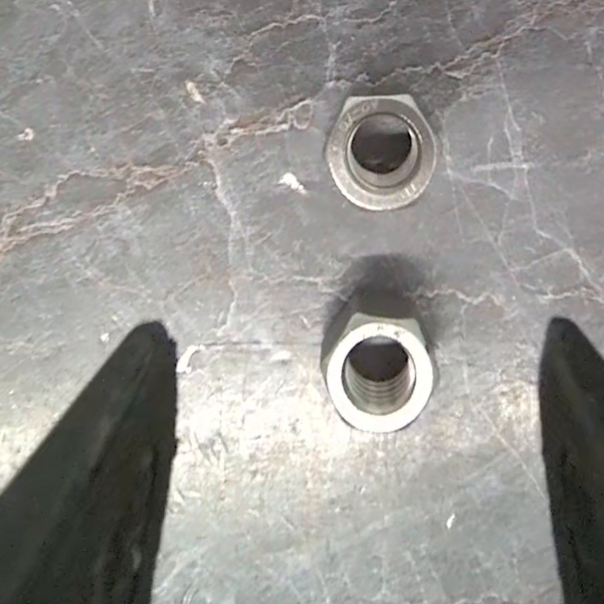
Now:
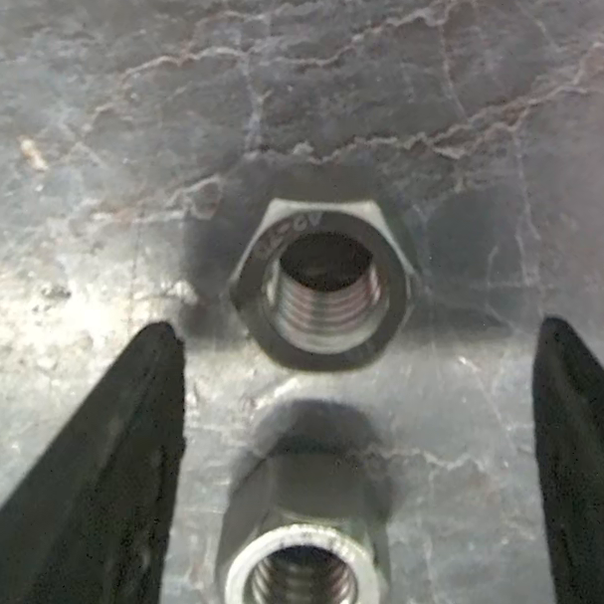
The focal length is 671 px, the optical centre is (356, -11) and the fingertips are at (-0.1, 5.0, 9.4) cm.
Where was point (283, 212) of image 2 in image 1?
[352, 105]
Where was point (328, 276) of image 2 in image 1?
[383, 164]
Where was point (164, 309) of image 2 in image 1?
[277, 194]
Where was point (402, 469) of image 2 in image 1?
[442, 305]
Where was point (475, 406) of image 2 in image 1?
[488, 254]
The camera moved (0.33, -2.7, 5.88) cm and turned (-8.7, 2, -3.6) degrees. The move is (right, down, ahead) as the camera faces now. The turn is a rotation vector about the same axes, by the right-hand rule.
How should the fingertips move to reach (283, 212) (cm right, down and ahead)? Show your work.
In image 1: (352, 105)
Lens distortion: small
Without the rotation = (352, 105) rotated by (8.7, -2, 3.6) degrees = (325, 1)
Shift in y = 1 - 212 = -211 px
Pixels from centre = 1 - (-11) = 12 px
Depth = (focal length * move down - pixels from centre * move ahead) / shift = (671 * (-2.7) - 12 * 5.88) / (-211) = (-1811.7 - 70.56) / (-211) = -1882.26 / (-211) = 8.9 cm
Right of the camera: about -1.0 cm
Down from the camera: about 2.8 cm
From the fingertips = (right, down, depth) - fingertips = (-1.0, 2.8, 8.9) - (-0.1, 5.0, 9.4) = (-0.9, -2.2, -0.5) cm
Is that point where the fingertips would close? no
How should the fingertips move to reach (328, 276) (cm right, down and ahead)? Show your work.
In image 1: (383, 164)
Lens distortion: small
Without the rotation = (383, 164) rotated by (8.7, -2, 3.6) degrees = (352, 59)
Shift in y = 59 - 276 = -217 px
Pixels from centre = 59 - (-11) = 70 px
Depth = (focal length * move down - pixels from centre * move ahead) / shift = (671 * (-2.7) - 70 * 5.88) / (-217) = (-1811.7 - 411.6) / (-217) = -2223.3 / (-217) = 10.2 cm
Right of the camera: about -0.4 cm
Down from the camera: about 4.1 cm
From the fingertips = (right, down, depth) - fingertips = (-0.4, 4.1, 10.2) - (-0.1, 5.0, 9.4) = (-0.3, -0.9, 0.8) cm
Is that point where the fingertips would close? maybe
